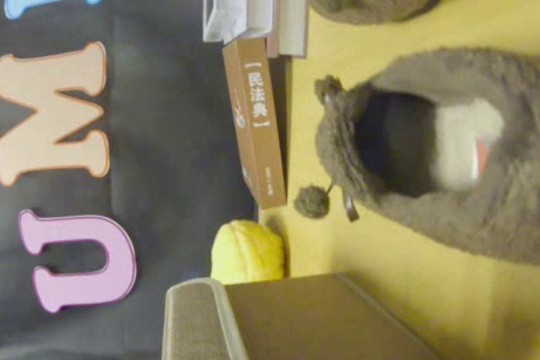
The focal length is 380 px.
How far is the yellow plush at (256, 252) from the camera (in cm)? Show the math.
Real size ≈ 10.4 cm
Opposite edges: (212, 252), (282, 252)
Apparent size = 282 − 212 = 70 px
Depth = focal length × real size ÷ apparent size = 380 × 10.4 ÷ 70 = 56.5 cm
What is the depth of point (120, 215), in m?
0.93
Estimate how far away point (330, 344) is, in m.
0.23
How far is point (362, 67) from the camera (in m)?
0.29
